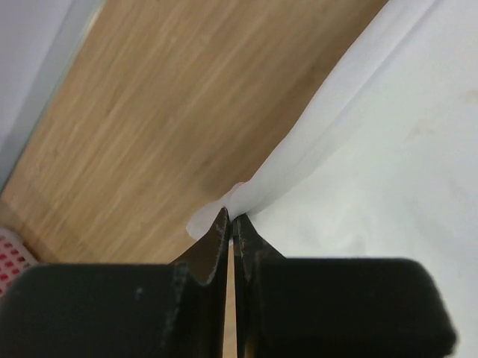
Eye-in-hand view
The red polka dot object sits 31.4 centimetres from the camera.
